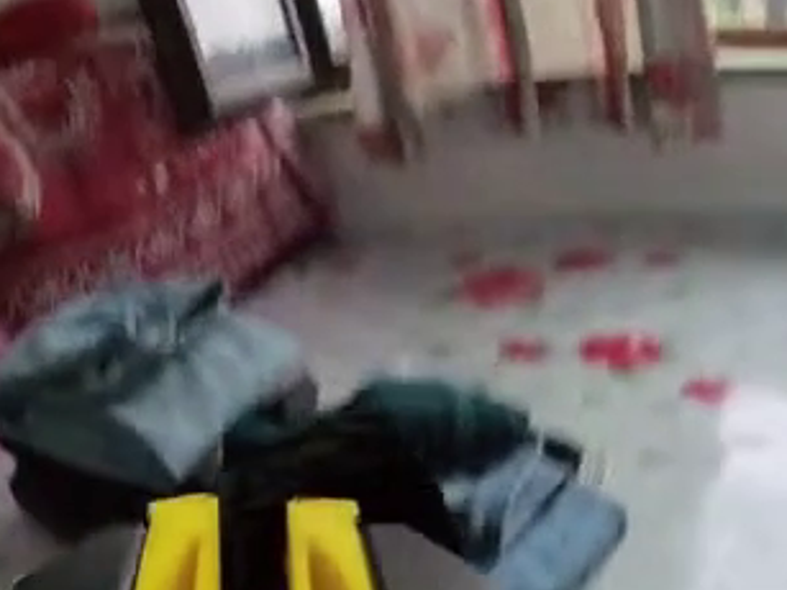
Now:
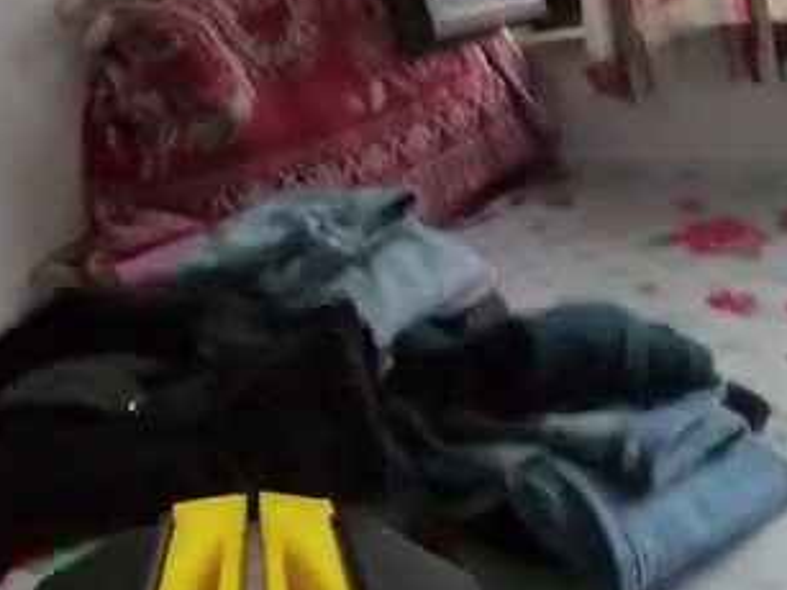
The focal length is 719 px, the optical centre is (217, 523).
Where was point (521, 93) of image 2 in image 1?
[295, 164]
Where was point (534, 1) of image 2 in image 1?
[301, 71]
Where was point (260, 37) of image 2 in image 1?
[43, 126]
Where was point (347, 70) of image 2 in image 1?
[131, 155]
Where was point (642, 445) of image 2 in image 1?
[486, 511]
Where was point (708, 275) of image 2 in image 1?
[496, 327]
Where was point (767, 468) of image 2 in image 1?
[592, 510]
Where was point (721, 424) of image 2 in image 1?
[547, 476]
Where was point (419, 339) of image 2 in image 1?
[247, 432]
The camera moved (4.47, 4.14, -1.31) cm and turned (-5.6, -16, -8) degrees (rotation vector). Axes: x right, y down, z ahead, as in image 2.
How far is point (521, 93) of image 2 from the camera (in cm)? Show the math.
Match in image 1: (295, 164)
Lens distortion: too large to triangulate
Depth ~ 143.2 cm
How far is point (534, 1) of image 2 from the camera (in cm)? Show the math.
Match in image 1: (301, 71)
Lens distortion: too large to triangulate
Depth ~ 147.5 cm
